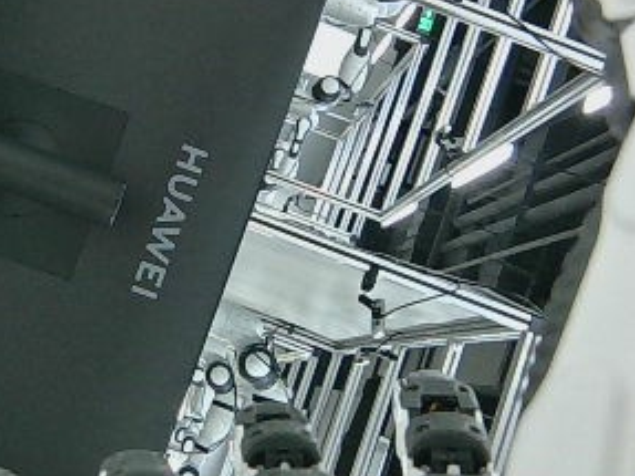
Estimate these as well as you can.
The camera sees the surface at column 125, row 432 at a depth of 67 cm.
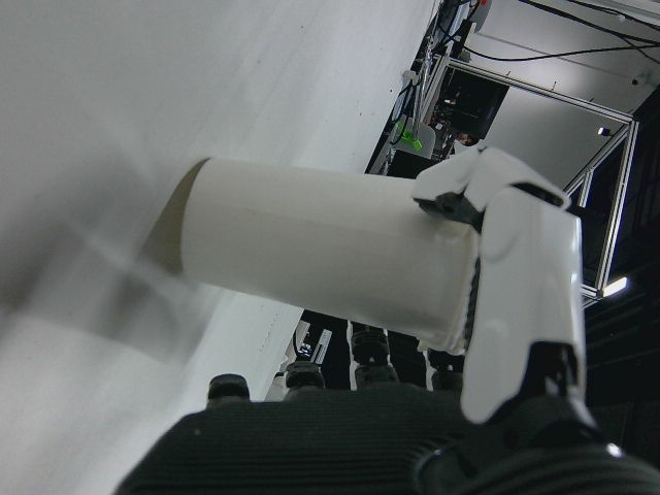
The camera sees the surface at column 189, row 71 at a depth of 16 cm.
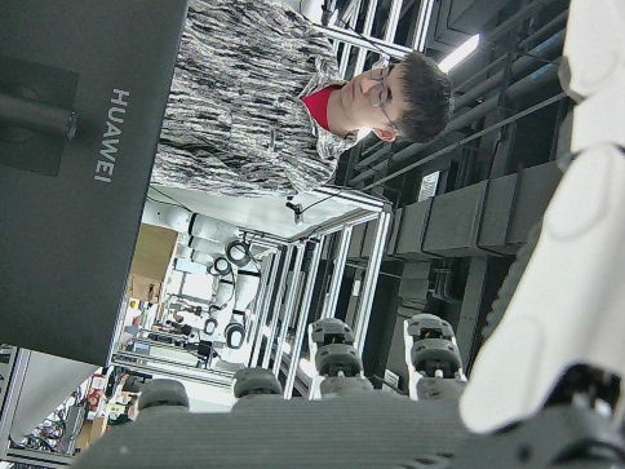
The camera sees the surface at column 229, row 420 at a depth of 12 cm.
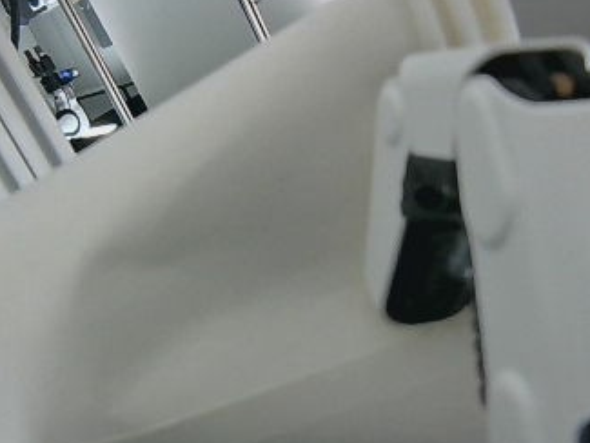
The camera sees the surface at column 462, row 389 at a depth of 17 cm.
